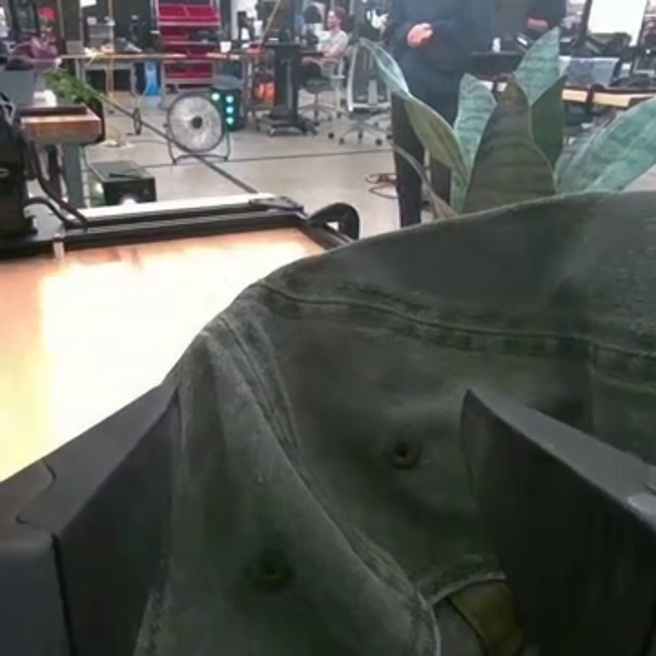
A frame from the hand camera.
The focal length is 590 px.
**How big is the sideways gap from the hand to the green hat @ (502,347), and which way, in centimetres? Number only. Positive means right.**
5.8

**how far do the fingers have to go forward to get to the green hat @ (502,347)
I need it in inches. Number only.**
2.4

